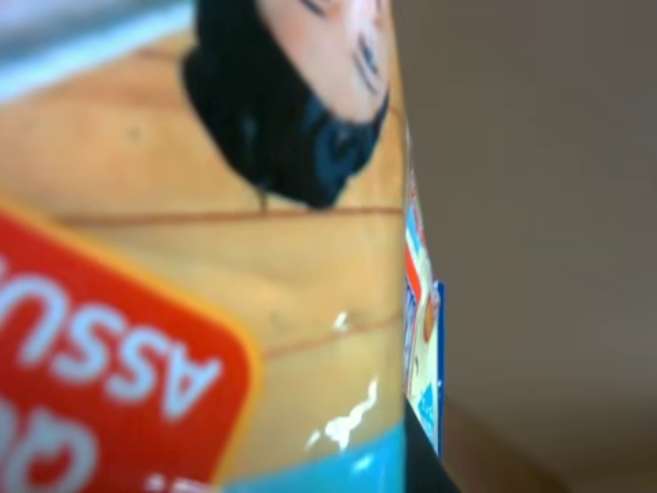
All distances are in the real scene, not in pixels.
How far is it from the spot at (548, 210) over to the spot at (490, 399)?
approximately 478 mm
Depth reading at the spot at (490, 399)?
approximately 868 mm
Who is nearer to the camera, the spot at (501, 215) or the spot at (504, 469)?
the spot at (501, 215)
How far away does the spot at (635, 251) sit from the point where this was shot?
approximately 565 mm
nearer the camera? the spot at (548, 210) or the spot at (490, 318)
the spot at (548, 210)
